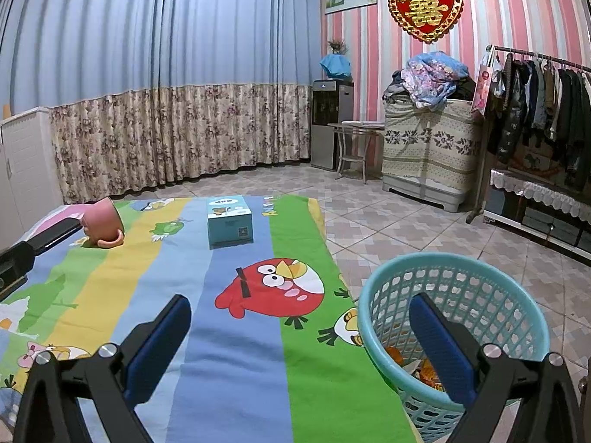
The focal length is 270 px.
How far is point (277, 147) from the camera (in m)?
2.961
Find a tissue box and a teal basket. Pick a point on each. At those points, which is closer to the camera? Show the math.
Tissue box: pixel (228, 216), depth ≈ 40.4 cm
Teal basket: pixel (474, 295), depth ≈ 32.7 cm
Compare the depths: 32.7 < 40.4
Answer: teal basket
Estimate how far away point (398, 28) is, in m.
2.060
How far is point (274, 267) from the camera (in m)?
0.356
